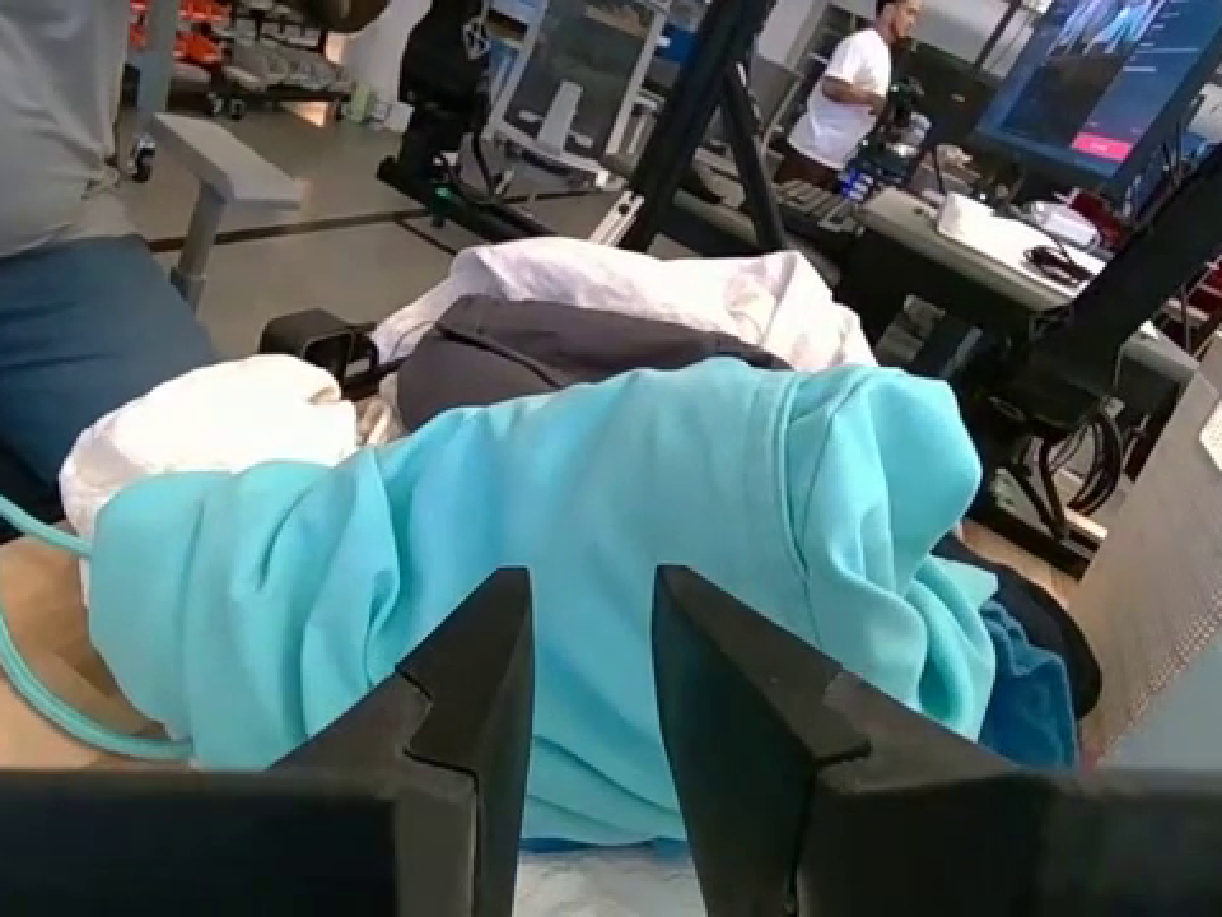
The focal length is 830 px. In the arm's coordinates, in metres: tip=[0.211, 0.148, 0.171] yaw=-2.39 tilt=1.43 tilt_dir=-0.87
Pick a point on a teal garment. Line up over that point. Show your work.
Teal garment: at (571, 561)
Spot straight below the gripper: below the image
Offset right in the image ≈ 0.022 m
Offset up in the image ≈ 0.076 m
Image right, in the arm's axes = (cos(yaw), sin(yaw)) = (cos(-2.39), sin(-2.39)) = (-0.731, -0.683)
Image up, in the arm's axes = (-sin(yaw), cos(yaw)) = (0.683, -0.731)
Move = offset right × image right + offset up × image up = 0.022 × (-0.731, -0.683) + 0.076 × (0.683, -0.731) = (0.036, -0.071) m
Goal = tip + move = (0.211, 0.148) + (0.036, -0.071) = (0.247, 0.077) m
Length of the move = √(0.036² + (-0.071)²) = 0.080 m
Lined up to begin with (within 0.02 m)? 0.080 ≥ 0.02, so no
